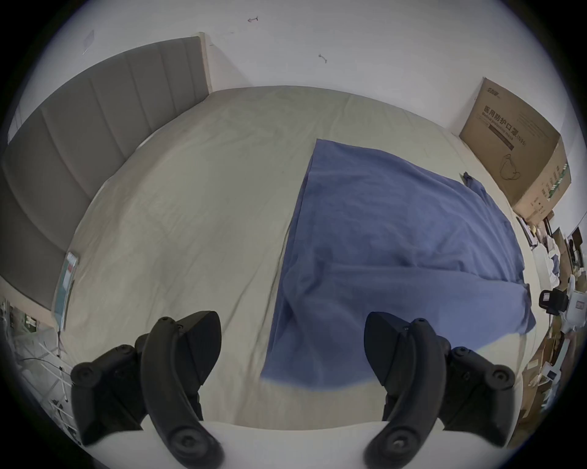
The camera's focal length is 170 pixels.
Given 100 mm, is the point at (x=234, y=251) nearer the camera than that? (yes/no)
no
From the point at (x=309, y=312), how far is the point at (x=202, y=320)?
105 mm
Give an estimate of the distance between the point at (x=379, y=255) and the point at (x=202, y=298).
202 mm
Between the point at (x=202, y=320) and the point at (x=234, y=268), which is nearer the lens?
the point at (x=202, y=320)
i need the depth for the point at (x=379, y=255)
185 mm
